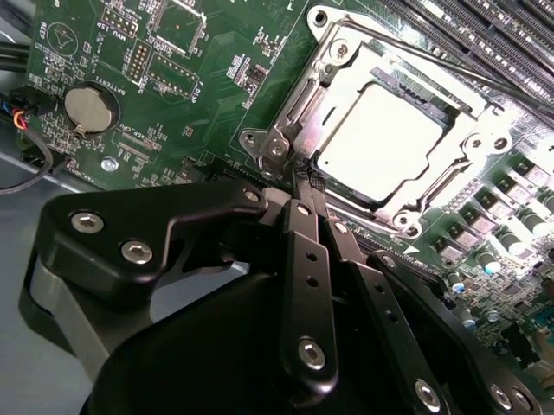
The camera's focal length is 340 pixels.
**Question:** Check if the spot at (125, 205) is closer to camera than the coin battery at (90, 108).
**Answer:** yes

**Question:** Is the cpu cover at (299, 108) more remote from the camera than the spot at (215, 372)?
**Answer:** yes

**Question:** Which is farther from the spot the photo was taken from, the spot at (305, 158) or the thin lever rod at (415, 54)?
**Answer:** the spot at (305, 158)

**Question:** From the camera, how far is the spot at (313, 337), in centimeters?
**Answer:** 6.7 centimeters

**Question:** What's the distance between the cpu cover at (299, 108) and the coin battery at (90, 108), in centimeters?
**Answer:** 8.8 centimeters

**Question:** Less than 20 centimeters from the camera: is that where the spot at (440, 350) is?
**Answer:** yes

